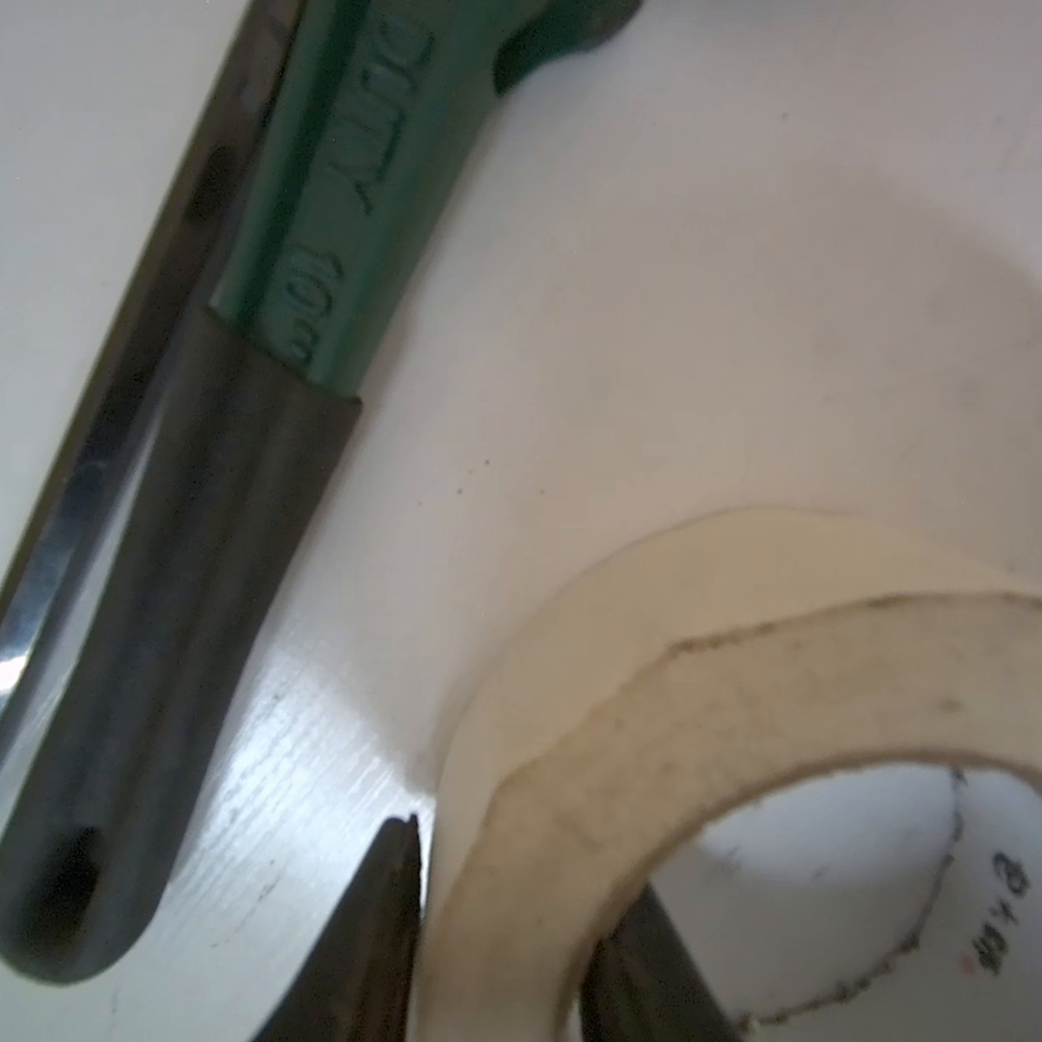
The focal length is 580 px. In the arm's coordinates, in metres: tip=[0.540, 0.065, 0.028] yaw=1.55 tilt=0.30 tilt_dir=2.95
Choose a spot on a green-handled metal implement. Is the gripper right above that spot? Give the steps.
Green-handled metal implement: at (337, 227)
Where the gripper would land: (501, 848)
Error right in the picture ≈ -0.021 m
Error up in the picture ≈ 0.088 m
Picture right, in the arm's axes = (cos(yaw), sin(yaw)) = (cos(1.55), sin(1.55)) = (0.021, 1.000)
Picture up, in the arm's axes = (-sin(yaw), cos(yaw)) = (-1.000, 0.021)
Move = error right × picture right + error up × picture up = -0.021 × (0.021, 1.000) + 0.088 × (-1.000, 0.021) = (-0.088, -0.019) m
New position = tip + move = (0.540, 0.065) + (-0.088, -0.019) = (0.452, 0.046) m
Length of the move = √((-0.088)² + (-0.019)²) = 0.090 m
Lined up (within 0.02 m)? 0.090 ≥ 0.02, so no
